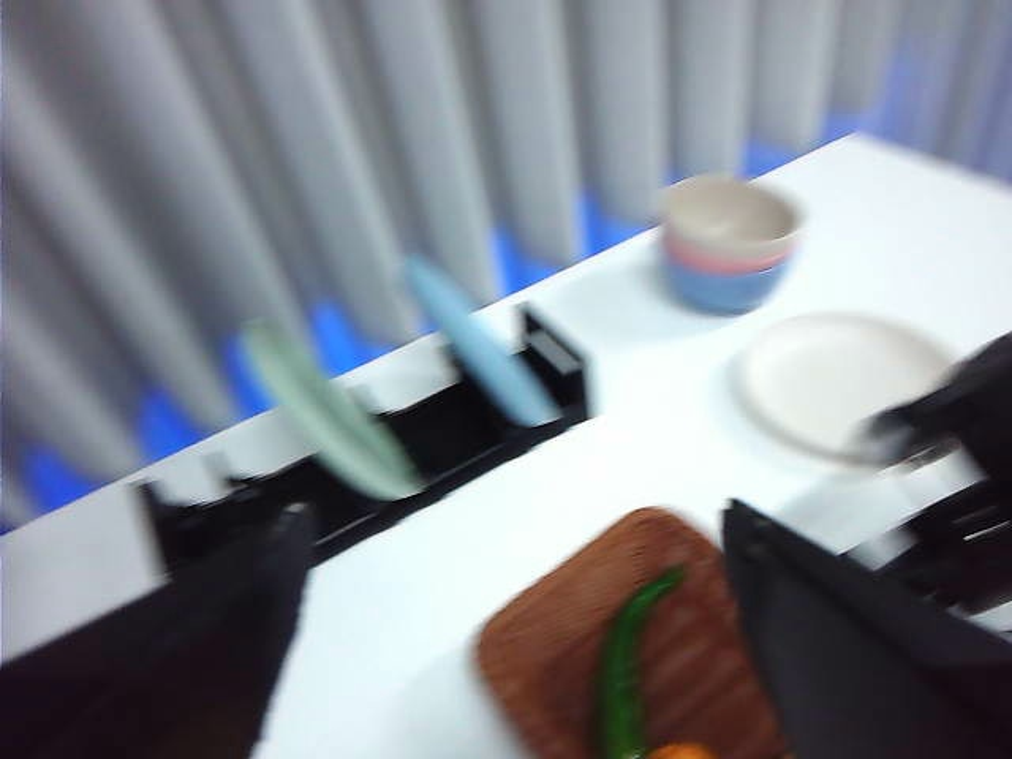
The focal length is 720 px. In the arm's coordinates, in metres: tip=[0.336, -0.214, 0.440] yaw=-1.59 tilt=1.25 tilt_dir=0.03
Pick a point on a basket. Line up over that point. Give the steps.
Basket: pixel (546, 666)
Where the gripper would land: below the image
Gap right in the image ≈ -0.029 m
Gap up in the image ≈ 0.191 m
Image right, in the arm's axes = (cos(yaw), sin(yaw)) = (cos(-1.59), sin(-1.59)) = (-0.019, -1.000)
Image up, in the arm's axes = (-sin(yaw), cos(yaw)) = (1.000, -0.019)
Move = gap right × image right + gap up × image up = -0.029 × (-0.019, -1.000) + 0.191 × (1.000, -0.019) = (0.192, 0.025) m
New position = tip + move = (0.336, -0.214) + (0.192, 0.025) = (0.528, -0.189) m
Length of the move = √(0.192² + 0.025²) = 0.194 m
Lined up already (within 0.02 m)? 0.194 ≥ 0.02, so no
